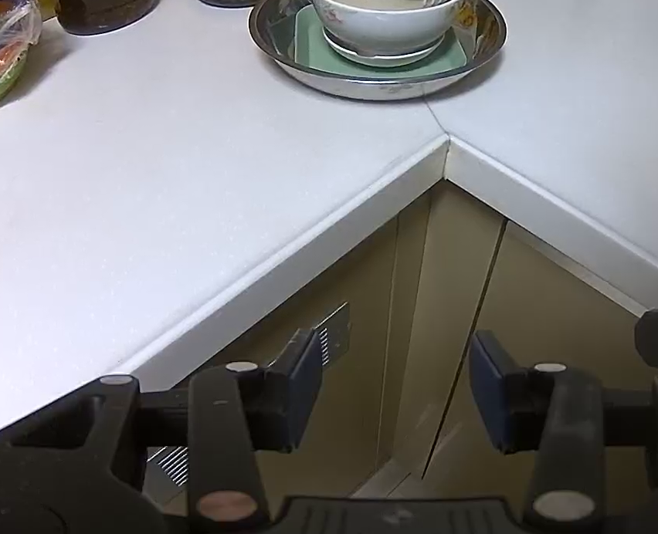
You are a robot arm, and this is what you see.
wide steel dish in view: Yes
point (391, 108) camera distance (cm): 42
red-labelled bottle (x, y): Not in this picture
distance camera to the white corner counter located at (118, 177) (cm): 38
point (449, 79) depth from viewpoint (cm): 40
